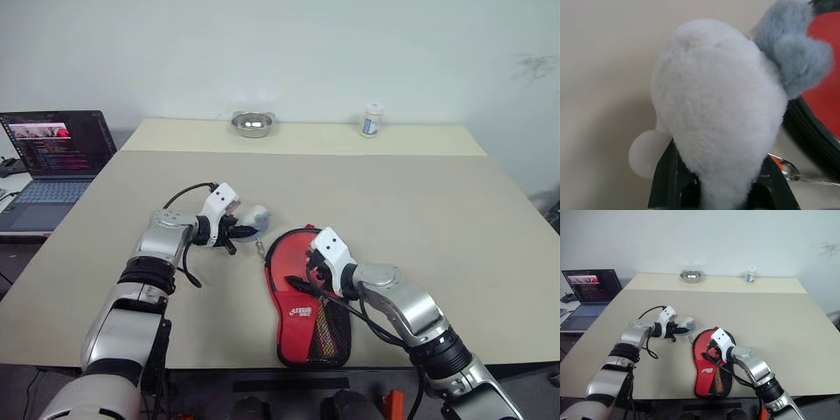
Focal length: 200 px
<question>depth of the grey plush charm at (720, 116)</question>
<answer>2 inches</answer>
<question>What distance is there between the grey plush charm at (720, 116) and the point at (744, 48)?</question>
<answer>1 inch</answer>
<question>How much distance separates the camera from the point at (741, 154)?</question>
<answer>2 inches</answer>
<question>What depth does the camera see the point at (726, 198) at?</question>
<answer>2 inches</answer>
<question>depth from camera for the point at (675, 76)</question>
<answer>3 inches</answer>
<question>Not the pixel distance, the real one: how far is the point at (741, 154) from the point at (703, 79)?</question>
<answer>1 inch</answer>
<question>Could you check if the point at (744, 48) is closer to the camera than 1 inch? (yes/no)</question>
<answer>No</answer>
